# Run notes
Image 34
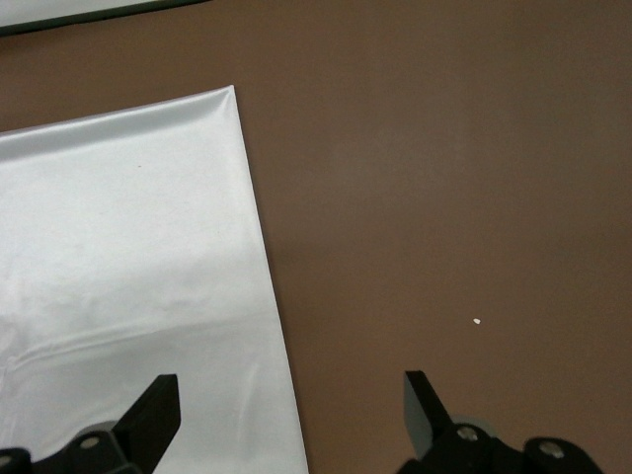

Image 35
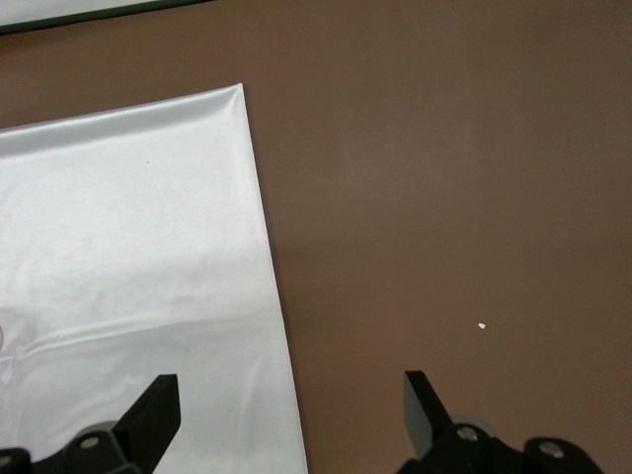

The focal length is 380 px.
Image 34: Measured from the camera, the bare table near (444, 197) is 0.564 meters away.
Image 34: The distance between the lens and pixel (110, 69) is 0.549 meters.
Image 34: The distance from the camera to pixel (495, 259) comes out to 0.571 meters.
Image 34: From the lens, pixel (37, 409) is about 0.582 meters away.
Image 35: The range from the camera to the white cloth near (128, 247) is 0.573 meters.
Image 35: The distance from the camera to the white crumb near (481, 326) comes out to 0.571 meters.
